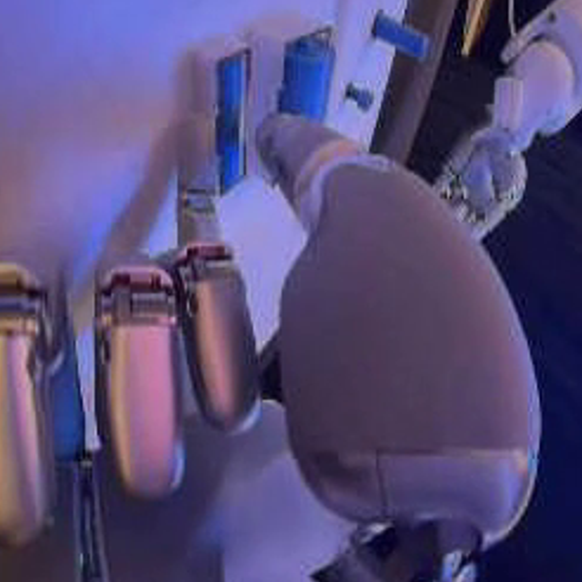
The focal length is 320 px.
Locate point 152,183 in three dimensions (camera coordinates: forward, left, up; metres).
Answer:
(0.119, 0.056, 0.034)

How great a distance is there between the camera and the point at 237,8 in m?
0.107

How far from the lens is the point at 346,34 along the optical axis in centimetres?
18.5

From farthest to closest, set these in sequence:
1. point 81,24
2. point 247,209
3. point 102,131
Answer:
point 247,209, point 102,131, point 81,24

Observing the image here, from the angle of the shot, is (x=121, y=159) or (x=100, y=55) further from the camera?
(x=121, y=159)

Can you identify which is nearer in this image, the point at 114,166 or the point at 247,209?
the point at 114,166

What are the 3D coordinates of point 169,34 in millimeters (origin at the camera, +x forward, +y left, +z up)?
(89, 41, 70)

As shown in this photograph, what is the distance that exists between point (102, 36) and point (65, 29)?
13mm

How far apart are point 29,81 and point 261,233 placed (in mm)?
175

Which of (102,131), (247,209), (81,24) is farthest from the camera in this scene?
(247,209)

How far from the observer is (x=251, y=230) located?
0.213m

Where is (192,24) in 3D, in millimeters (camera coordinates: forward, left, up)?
(95, 35, 76)

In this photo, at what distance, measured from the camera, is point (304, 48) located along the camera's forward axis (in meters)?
0.123

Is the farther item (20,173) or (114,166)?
(114,166)

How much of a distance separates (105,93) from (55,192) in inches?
1.23

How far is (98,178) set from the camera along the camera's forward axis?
96mm

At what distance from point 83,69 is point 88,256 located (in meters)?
0.059

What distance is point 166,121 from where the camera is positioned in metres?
0.109

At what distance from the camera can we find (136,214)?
0.120m

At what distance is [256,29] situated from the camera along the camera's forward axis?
0.121 metres

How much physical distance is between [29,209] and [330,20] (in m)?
0.178

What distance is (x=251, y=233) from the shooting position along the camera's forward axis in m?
0.214
